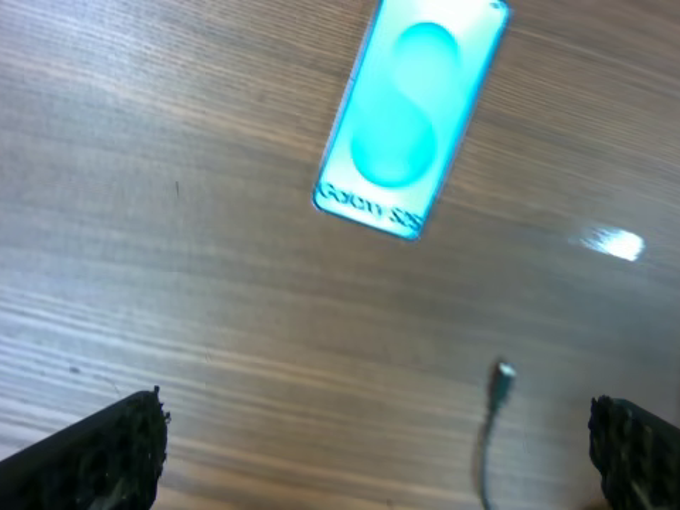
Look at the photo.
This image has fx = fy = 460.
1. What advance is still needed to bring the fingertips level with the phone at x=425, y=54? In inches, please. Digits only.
8.3
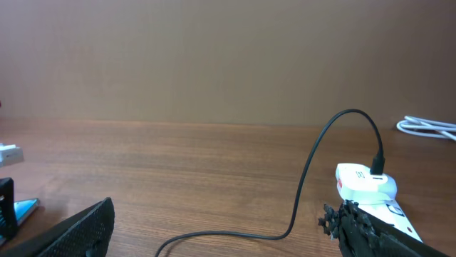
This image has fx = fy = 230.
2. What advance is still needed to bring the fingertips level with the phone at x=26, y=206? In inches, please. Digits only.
7.8
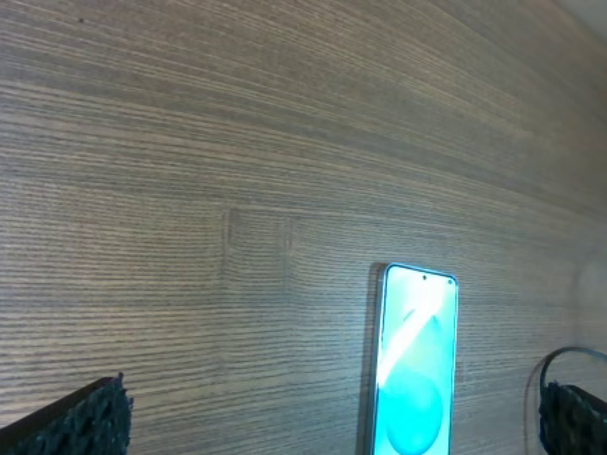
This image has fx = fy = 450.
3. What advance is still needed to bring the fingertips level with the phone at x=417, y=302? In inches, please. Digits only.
6.9
